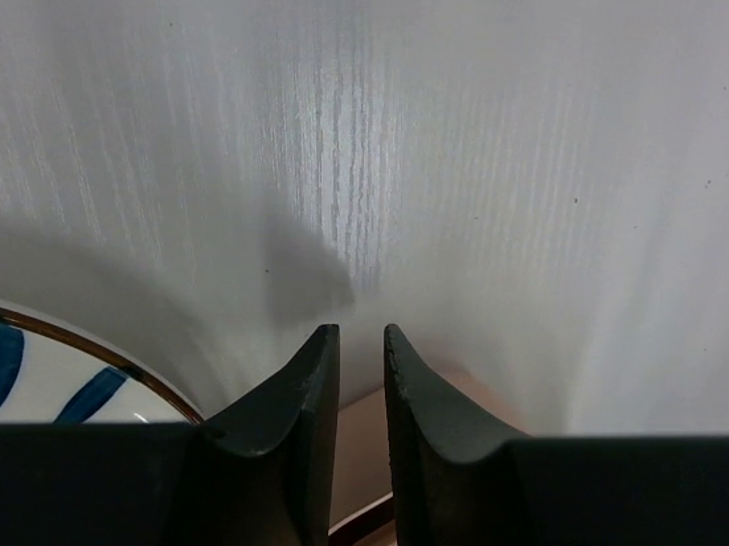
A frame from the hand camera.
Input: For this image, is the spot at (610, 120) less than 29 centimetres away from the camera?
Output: yes
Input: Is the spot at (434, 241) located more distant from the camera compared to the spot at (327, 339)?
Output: yes
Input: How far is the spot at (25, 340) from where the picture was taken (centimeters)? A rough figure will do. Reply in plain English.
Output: About 12 centimetres.
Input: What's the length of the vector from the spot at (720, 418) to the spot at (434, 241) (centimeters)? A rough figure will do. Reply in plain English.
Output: It's about 23 centimetres.
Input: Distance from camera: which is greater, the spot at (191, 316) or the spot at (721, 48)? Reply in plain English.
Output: It would be the spot at (721, 48).
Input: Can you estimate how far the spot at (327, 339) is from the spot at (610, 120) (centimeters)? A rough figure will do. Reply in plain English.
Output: Estimated: 12 centimetres.
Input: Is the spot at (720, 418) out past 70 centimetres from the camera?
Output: no
